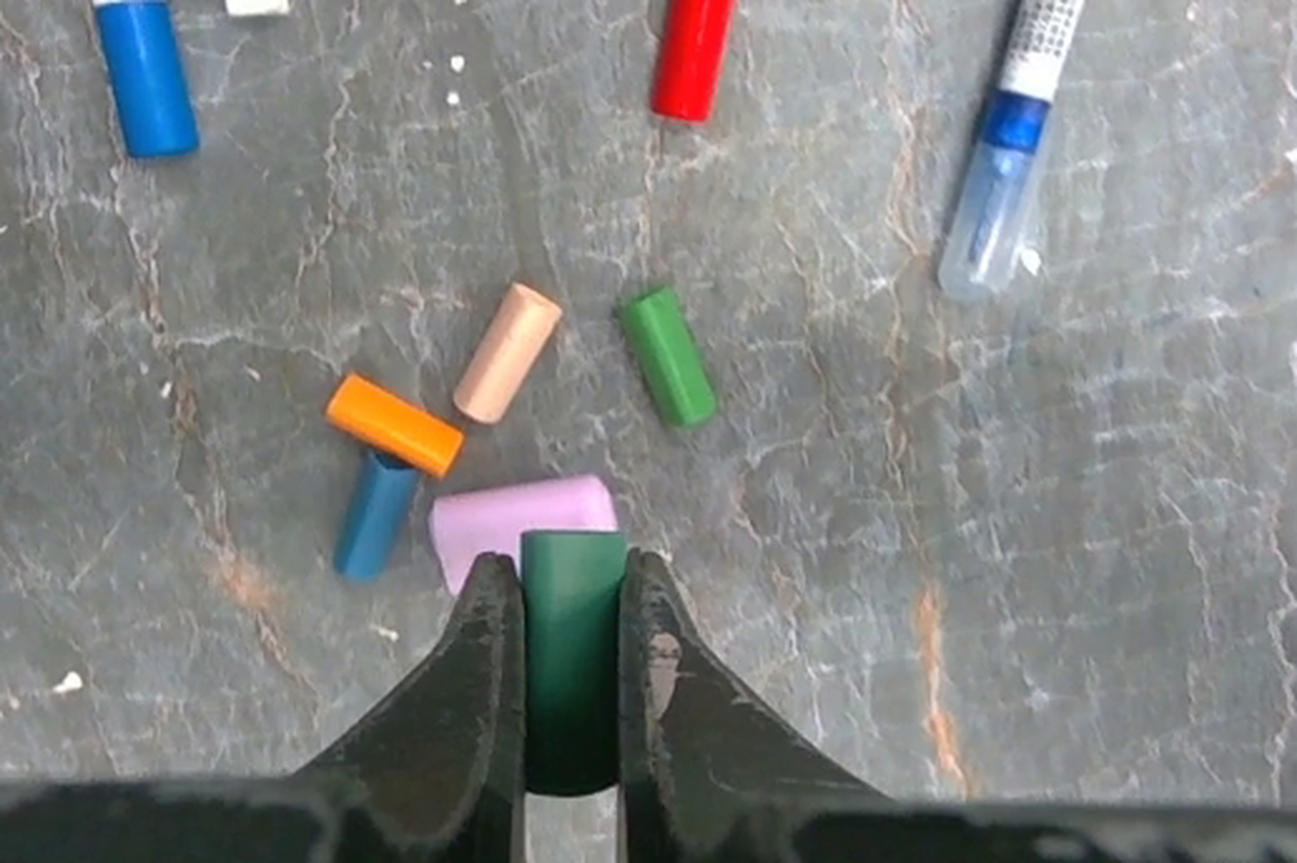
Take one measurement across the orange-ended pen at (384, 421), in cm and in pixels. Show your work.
Real span ≈ 3.1 cm
Edges: (334, 394), (455, 460)
Span in pixels = sqrt((455 - 334)^2 + (460 - 394)^2) = 138 px
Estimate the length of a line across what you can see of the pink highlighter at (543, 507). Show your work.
Real span ≈ 4.1 cm
Edges: (435, 550), (603, 484)
Span in pixels = sqrt((603 - 435)^2 + (550 - 484)^2) = 180 px
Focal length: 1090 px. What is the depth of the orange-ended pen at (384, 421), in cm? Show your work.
Distance from the camera = focal length * real span / span in pixels = 1090 * 3.1 / 138 = 24.5 cm
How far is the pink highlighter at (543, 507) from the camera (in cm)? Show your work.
Distance from the camera = focal length * real span / span in pixels = 1090 * 4.1 / 180 = 24.8 cm
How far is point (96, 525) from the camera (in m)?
0.267
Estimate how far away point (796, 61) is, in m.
0.230
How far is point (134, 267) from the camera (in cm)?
24.9
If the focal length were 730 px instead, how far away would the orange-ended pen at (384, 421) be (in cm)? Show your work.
Distance from the camera = focal length * real span / span in pixels = 730 * 3.1 / 138 = 16.4 cm
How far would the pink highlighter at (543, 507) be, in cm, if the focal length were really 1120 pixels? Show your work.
Distance from the camera = focal length * real span / span in pixels = 1120 * 4.1 / 180 = 25.5 cm
